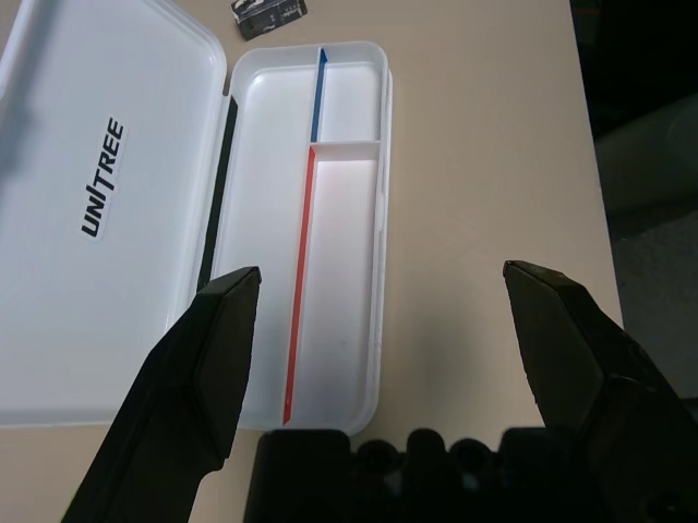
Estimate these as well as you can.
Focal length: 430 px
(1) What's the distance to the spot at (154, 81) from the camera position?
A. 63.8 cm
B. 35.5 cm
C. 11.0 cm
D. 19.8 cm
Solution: D
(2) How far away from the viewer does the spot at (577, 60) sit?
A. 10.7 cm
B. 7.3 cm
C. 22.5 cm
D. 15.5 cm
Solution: C
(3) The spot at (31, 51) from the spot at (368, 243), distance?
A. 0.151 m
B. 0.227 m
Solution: A
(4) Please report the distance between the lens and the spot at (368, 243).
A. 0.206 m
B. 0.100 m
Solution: A
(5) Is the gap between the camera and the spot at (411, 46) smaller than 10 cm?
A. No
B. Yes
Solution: A
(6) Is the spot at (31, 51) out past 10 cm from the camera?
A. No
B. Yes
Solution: B
